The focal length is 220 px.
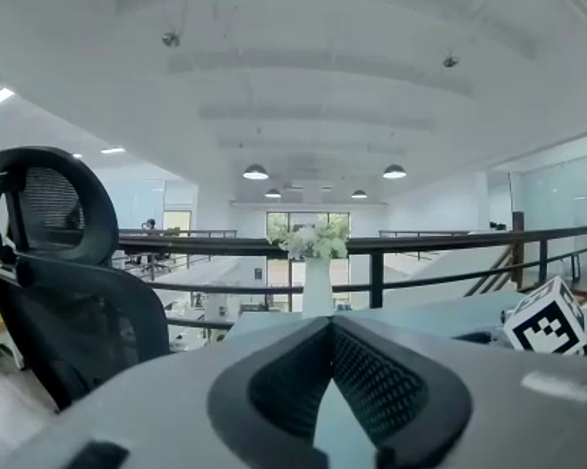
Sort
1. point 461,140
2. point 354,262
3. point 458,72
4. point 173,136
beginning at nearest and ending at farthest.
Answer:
point 458,72
point 461,140
point 173,136
point 354,262

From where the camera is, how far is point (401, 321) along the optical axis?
655 mm

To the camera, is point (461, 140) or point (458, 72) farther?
point (461, 140)

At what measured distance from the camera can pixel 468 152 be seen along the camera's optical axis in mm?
3062

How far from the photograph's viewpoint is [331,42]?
2237 mm

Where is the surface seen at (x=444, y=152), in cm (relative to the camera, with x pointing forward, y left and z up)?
(375.0, -322.2, 175.0)

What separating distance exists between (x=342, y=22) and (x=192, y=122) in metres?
3.55

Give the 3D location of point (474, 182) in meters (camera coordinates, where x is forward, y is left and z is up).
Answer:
(3.192, -3.435, 0.953)

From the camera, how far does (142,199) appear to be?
4.99 meters

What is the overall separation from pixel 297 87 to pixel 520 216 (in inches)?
166.88

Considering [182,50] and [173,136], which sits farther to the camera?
[173,136]

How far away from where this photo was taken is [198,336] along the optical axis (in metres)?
5.12

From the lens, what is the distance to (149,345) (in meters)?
0.25

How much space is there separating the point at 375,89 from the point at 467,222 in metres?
3.13

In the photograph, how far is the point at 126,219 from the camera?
482.4 centimetres

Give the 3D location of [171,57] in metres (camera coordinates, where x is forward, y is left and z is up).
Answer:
(2.436, 1.911, 2.531)

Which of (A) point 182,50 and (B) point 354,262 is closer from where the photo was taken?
(A) point 182,50

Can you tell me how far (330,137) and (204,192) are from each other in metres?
3.48

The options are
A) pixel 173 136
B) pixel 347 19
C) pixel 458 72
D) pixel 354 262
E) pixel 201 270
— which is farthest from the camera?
pixel 354 262

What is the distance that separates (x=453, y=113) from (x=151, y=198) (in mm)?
7256

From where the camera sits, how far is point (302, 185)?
6196 millimetres

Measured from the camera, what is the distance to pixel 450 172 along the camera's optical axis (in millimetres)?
3638

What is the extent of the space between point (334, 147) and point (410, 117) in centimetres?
196.2
